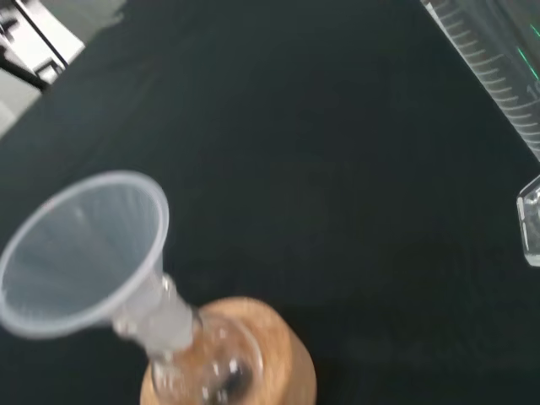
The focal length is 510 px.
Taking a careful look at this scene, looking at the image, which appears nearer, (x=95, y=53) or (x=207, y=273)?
(x=207, y=273)

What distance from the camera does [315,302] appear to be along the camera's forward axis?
276 millimetres

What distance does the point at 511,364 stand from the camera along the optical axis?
0.215 meters

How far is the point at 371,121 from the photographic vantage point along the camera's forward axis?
36.0 cm

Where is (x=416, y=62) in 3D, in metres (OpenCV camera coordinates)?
(0.107, -0.105, 0.386)

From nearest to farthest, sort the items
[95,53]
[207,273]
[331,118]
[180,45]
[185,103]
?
[207,273], [331,118], [185,103], [180,45], [95,53]

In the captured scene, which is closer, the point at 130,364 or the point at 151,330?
the point at 151,330

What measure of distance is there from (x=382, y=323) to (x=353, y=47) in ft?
0.878

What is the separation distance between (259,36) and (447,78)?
9.35 inches

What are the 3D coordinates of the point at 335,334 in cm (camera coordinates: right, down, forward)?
(3.1, 6.6, 25.8)

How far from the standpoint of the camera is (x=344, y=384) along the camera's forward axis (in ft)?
0.784

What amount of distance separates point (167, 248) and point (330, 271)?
129 millimetres

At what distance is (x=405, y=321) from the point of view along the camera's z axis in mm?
247

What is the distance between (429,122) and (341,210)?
0.277ft

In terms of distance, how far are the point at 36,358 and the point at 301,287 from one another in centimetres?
18.6

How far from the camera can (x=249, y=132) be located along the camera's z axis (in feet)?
1.372

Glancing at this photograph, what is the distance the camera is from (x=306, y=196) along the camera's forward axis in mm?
337

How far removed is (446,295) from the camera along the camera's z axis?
0.811 ft

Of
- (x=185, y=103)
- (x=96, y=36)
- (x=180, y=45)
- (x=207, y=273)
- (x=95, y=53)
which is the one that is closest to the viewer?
(x=207, y=273)

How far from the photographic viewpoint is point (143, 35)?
68.7 centimetres

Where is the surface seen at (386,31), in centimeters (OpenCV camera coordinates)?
(9.5, -14.4, 43.3)

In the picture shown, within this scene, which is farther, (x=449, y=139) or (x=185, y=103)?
(x=185, y=103)

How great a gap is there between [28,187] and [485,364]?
45.6cm
